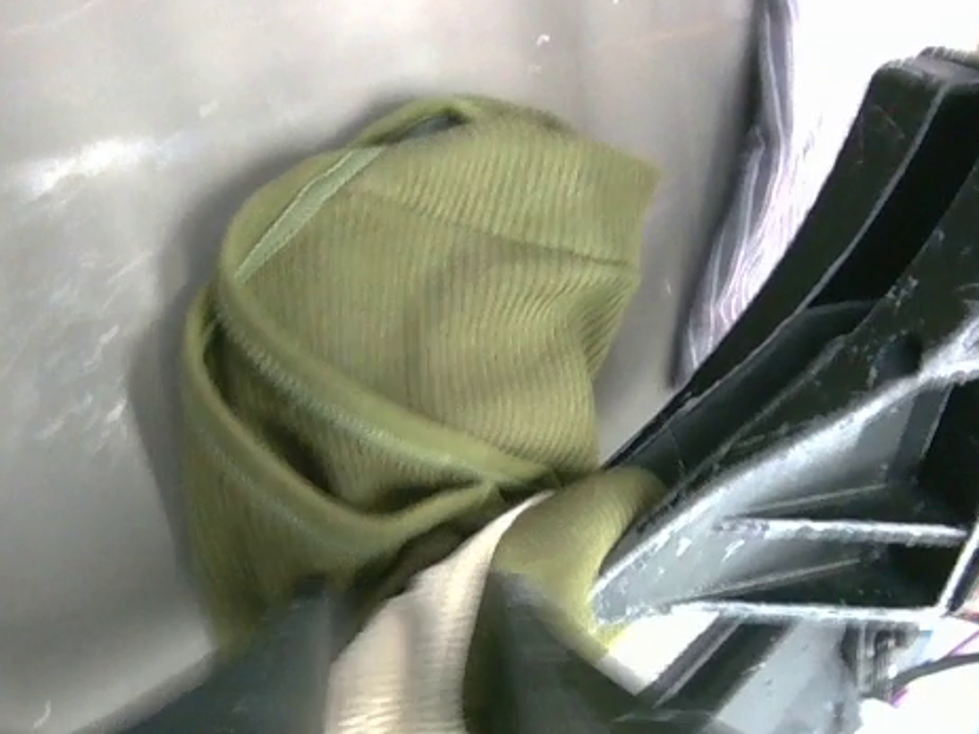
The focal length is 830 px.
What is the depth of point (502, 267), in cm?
15.1
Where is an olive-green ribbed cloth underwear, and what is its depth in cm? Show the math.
Position in the image: (404, 320)
Edge pixels: (355, 597), (450, 100)
Apparent size = √((450 - 355)² + (597 - 100)²) = 506 px
Actual size ≈ 9.2 cm
Distance from the camera = focal length · actual size / apparent size = 830 · 9.2 / 506 = 15.1 cm
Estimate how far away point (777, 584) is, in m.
0.172
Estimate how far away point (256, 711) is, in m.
0.086
